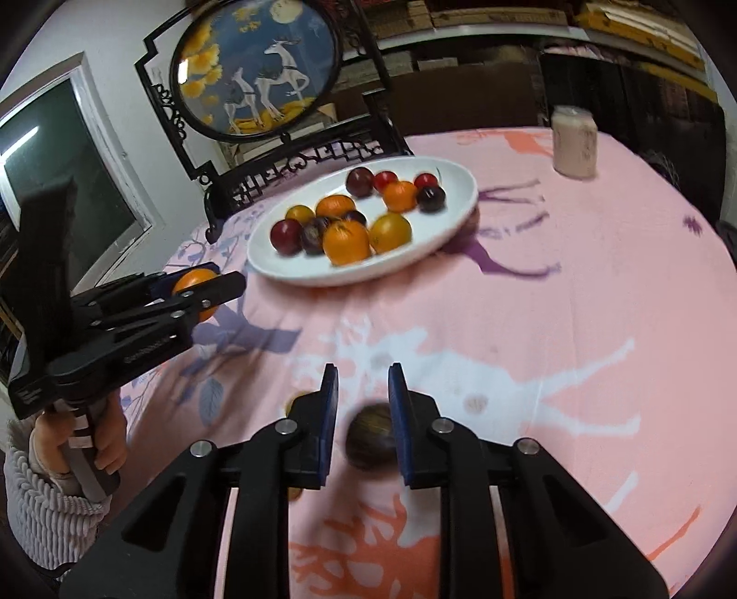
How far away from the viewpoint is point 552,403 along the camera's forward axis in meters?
0.122

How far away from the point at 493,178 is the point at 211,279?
330 mm

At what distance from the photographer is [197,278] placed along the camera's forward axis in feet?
0.554

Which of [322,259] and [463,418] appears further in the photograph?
[322,259]

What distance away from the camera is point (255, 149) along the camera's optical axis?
122.8cm

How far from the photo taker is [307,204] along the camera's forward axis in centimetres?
36.9

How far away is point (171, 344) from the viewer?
0.111 metres

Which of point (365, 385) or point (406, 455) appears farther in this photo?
point (365, 385)

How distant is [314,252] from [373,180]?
132mm

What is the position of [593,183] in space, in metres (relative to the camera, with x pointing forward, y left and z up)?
(0.245, -0.287, 0.147)

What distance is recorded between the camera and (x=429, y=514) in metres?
0.106

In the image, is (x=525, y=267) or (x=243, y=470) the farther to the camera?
(x=525, y=267)

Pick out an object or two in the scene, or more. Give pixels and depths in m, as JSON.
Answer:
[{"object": "pink tablecloth", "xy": [553, 300], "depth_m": 0.167}]

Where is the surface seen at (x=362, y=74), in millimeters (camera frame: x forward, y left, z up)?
(912, 10, 946)

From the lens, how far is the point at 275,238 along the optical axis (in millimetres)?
281

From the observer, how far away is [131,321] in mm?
111

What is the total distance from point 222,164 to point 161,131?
0.427 meters

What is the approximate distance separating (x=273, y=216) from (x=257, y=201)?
20.0 cm
